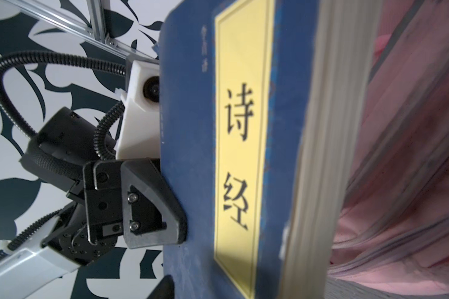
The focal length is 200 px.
Pushing the blue book at (264, 66) to the bag at (438, 229) moves it, in depth from the camera, farther
If the blue book at (264, 66) were picked up and set down at the bag at (438, 229), it would have traveled across the image to the right.
In this shot, the vertical image direction of the bag at (438, 229) with respect to the blue book at (264, 66) is down.
